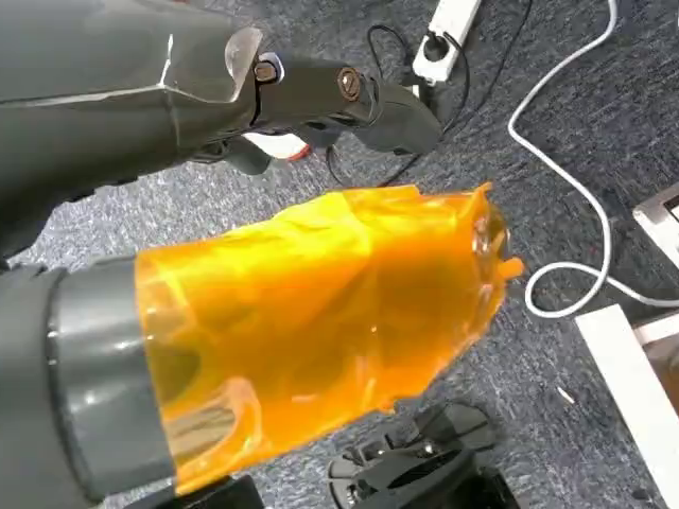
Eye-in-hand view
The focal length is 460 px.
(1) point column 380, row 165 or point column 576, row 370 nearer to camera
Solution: point column 576, row 370
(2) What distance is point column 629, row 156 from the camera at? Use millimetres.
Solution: 558
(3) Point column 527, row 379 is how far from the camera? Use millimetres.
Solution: 554
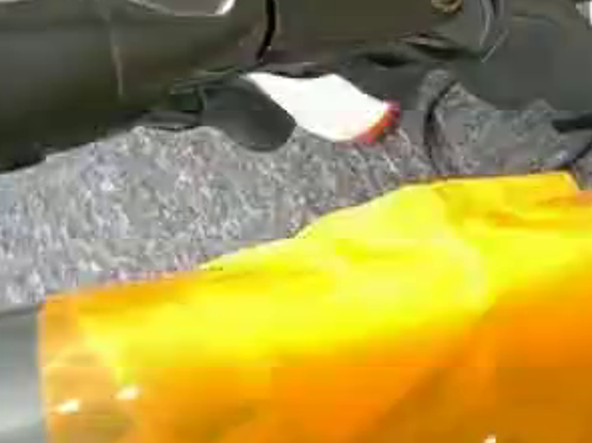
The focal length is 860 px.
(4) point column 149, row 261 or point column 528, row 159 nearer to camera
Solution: point column 528, row 159
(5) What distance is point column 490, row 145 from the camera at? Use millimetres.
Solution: 670
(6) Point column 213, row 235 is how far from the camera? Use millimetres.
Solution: 777
